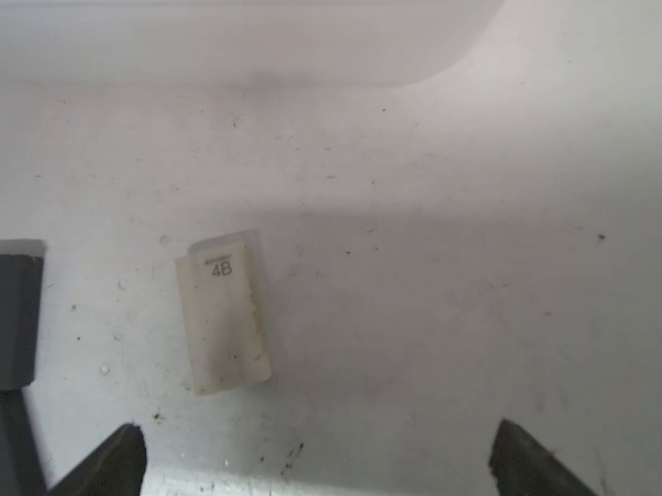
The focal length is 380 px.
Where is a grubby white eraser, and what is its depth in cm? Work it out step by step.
Position in the image: (218, 293)
Edge pixels: (184, 320), (258, 309)
Span in the image = sqrt((258 - 184)^2 + (320 - 309)^2) = 75 px
Physical span: about 2.6 cm
Distance from the camera = focal length * physical span / span in the image = 380 * 2.6 / 75 = 13.2 cm
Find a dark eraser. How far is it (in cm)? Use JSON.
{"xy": [0, 279], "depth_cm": 13.8}
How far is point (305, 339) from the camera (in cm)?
13.6
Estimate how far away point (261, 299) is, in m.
0.139
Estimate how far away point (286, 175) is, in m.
0.146
